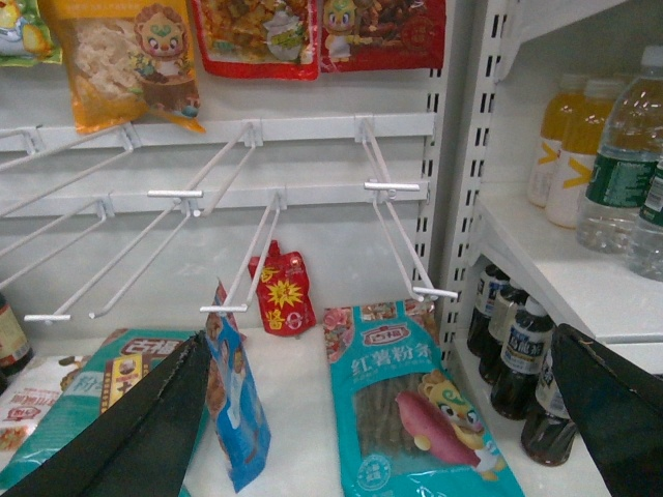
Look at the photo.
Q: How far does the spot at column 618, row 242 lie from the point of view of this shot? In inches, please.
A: I'd estimate 18.6 in.
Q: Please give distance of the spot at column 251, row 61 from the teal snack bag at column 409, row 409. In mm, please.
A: 476 mm
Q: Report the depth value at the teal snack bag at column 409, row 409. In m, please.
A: Approximately 0.531 m.
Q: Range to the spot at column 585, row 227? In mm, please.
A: Its depth is about 493 mm.
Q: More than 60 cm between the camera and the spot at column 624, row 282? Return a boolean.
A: false
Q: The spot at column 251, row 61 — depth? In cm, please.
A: Depth: 50.0 cm.
